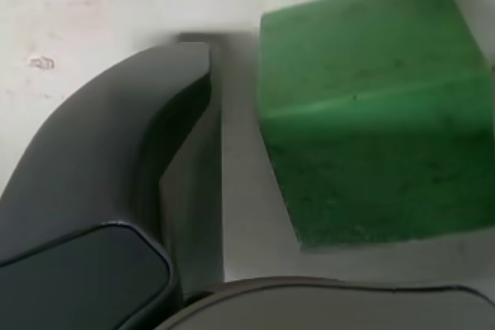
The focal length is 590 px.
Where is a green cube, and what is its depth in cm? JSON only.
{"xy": [375, 104], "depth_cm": 10.1}
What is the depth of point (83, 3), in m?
0.137
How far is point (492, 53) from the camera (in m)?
0.135
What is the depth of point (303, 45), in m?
0.118
